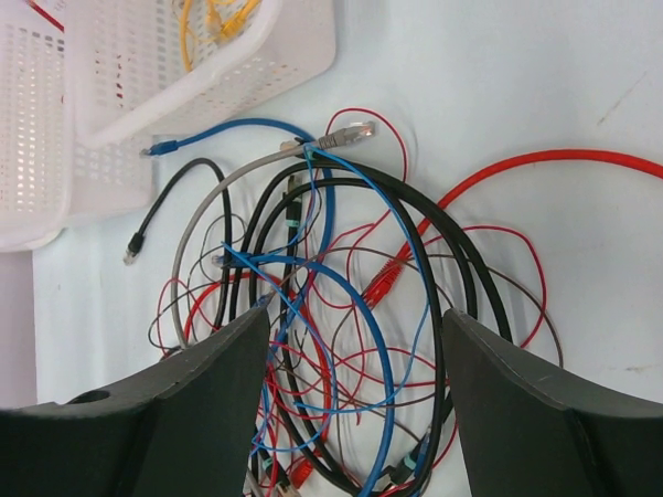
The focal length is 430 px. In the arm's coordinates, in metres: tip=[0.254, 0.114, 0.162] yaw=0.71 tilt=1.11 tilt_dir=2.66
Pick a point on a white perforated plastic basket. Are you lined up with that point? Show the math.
White perforated plastic basket: at (134, 87)
Spot straight below the gripper: (501, 311)
Offset right in the image ≈ -0.324 m
Offset up in the image ≈ 0.219 m
Image right, in the arm's axes = (cos(yaw), sin(yaw)) = (cos(0.71), sin(0.71)) = (0.758, 0.652)
Image up, in the arm's axes = (-sin(yaw), cos(yaw)) = (-0.652, 0.758)
Move = offset right × image right + offset up × image up = -0.324 × (0.758, 0.652) + 0.219 × (-0.652, 0.758) = (-0.388, -0.045) m
Target = tip + move = (0.254, 0.114) + (-0.388, -0.045) = (-0.134, 0.069) m
Distance to move = √((-0.388)² + (-0.045)²) = 0.391 m
Lined up (within 0.02 m)? 0.391 ≥ 0.02, so no
